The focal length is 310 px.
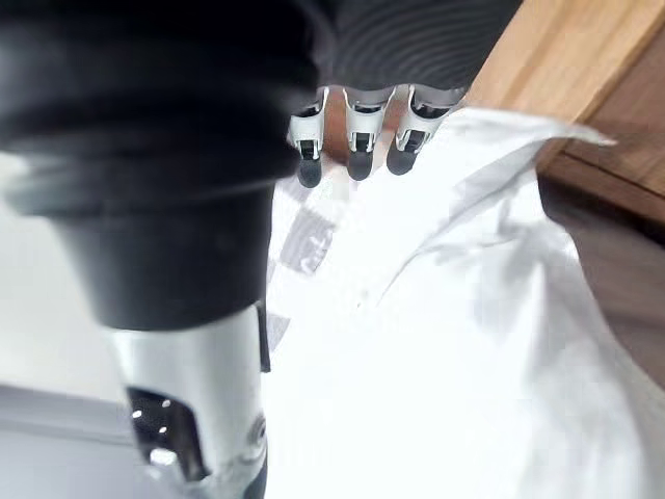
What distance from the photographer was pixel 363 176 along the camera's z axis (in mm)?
183

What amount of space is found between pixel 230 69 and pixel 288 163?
1.9 cm

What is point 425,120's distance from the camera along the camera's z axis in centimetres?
13.2

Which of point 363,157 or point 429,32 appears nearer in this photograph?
point 429,32

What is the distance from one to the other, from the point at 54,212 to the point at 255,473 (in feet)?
0.24

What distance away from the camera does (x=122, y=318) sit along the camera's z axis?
0.200ft

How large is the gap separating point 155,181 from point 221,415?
2.11 inches

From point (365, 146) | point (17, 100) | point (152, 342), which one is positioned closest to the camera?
point (17, 100)

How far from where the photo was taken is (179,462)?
69mm

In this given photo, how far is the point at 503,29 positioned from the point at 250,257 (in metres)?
0.08

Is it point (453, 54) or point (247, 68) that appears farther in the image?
point (453, 54)

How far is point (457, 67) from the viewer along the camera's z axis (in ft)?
0.28

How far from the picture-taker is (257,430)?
81mm

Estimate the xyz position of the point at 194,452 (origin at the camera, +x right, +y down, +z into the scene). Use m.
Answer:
(-0.029, 0.043, 0.070)

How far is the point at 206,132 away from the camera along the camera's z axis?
0.05 meters

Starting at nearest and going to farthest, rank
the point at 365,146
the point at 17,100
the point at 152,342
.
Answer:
the point at 17,100 → the point at 152,342 → the point at 365,146

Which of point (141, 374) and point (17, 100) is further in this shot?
point (141, 374)

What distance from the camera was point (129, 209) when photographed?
0.05 m

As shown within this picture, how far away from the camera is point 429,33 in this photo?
0.234ft

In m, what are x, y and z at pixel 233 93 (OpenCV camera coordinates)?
(-0.014, -0.027, 0.050)

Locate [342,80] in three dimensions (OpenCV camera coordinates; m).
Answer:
(0.005, -0.047, 0.081)

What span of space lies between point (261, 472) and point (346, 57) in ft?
0.35

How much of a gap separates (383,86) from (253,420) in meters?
0.10
